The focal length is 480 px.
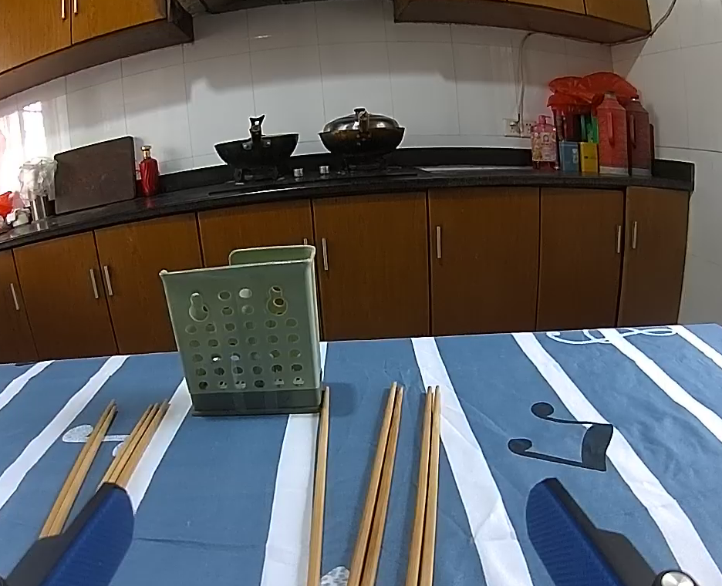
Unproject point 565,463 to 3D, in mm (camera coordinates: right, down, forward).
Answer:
(161, 127, 327)

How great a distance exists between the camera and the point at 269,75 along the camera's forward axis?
1894 mm

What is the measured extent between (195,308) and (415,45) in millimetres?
1941

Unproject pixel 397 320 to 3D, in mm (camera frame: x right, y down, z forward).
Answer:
(128, 94, 1650)

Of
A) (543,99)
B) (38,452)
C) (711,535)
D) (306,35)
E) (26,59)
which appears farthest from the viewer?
(543,99)

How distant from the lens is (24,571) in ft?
0.193

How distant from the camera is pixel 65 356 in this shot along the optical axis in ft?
5.067

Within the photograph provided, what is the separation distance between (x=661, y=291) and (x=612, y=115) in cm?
76.1

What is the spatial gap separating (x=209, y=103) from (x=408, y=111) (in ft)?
2.844

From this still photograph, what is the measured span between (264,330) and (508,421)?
22.8cm

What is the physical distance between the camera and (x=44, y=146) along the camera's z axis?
1836 mm

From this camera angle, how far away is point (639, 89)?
184.2cm

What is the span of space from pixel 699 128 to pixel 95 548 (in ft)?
7.096

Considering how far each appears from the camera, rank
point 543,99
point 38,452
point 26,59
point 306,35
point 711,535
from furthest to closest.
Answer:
1. point 543,99
2. point 306,35
3. point 26,59
4. point 38,452
5. point 711,535

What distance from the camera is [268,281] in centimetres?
38.6

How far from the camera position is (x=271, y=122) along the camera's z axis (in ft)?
6.399

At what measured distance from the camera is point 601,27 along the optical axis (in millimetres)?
1709

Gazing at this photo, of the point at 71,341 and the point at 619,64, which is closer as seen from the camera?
the point at 71,341

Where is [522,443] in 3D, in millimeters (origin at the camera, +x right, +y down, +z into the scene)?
(134, 119, 357)

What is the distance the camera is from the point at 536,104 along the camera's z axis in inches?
79.87

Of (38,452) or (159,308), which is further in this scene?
(159,308)

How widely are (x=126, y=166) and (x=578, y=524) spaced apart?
2.172m

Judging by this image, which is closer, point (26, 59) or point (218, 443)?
point (218, 443)
